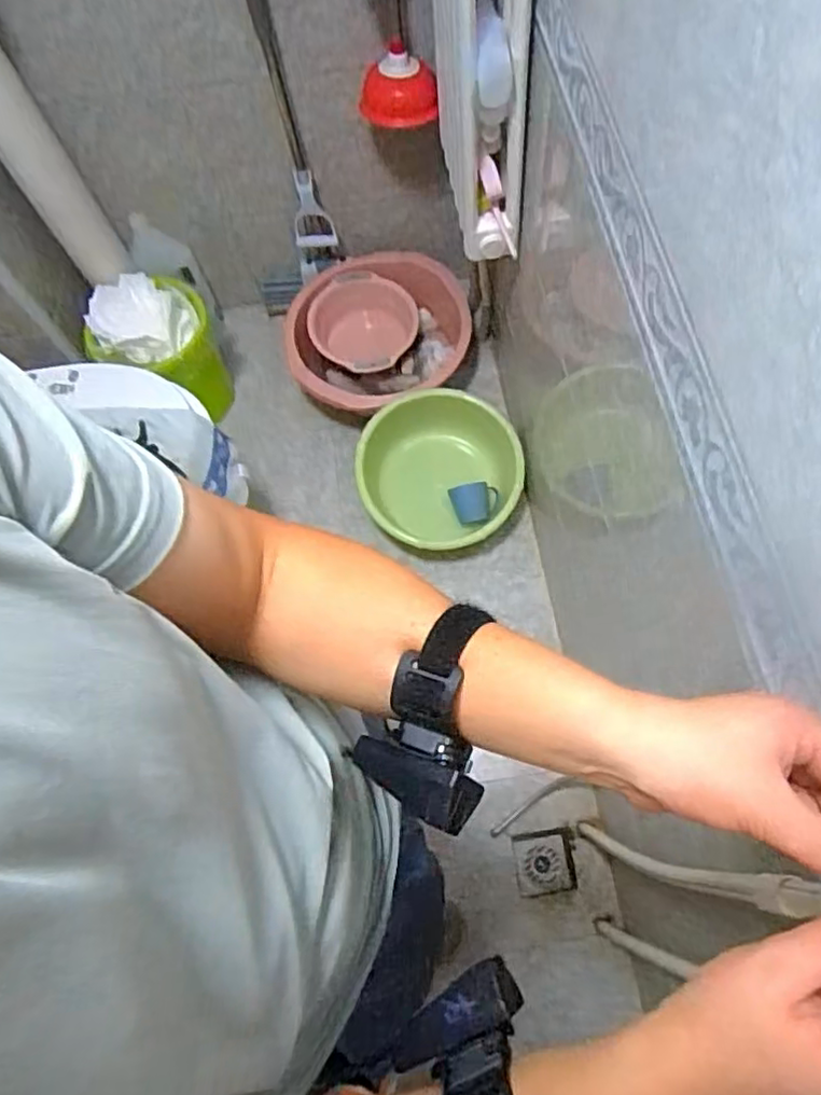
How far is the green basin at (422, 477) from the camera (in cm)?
144.0
